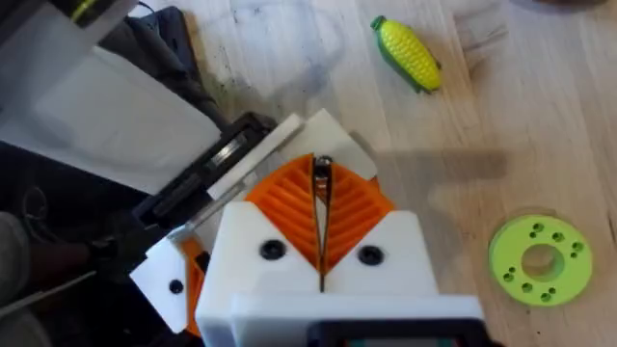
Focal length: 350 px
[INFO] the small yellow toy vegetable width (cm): 4
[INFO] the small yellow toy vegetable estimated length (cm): 10
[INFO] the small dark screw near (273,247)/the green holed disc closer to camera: small dark screw
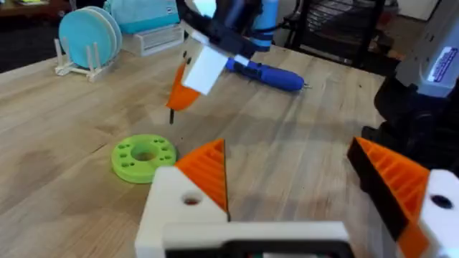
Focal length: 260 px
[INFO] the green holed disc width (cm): 9
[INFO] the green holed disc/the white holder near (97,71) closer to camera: green holed disc
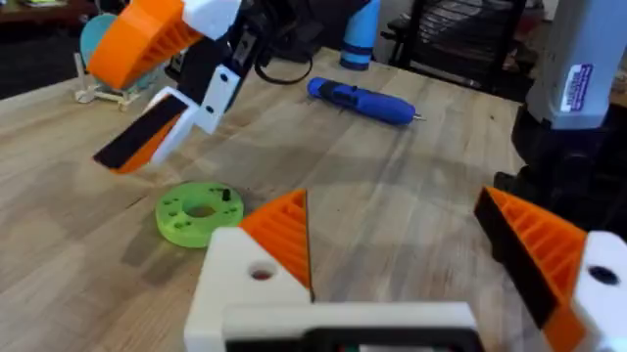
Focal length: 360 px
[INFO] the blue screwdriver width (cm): 4
